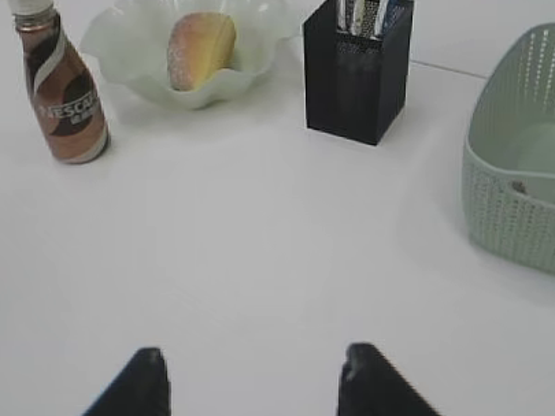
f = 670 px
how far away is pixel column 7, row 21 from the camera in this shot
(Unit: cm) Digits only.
84.7
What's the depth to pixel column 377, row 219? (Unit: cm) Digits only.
55.0
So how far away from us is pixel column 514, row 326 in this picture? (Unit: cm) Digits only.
46.7
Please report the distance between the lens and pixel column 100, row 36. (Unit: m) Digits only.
0.704
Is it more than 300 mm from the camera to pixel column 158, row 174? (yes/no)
yes
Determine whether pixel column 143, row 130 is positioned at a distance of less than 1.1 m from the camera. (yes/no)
yes
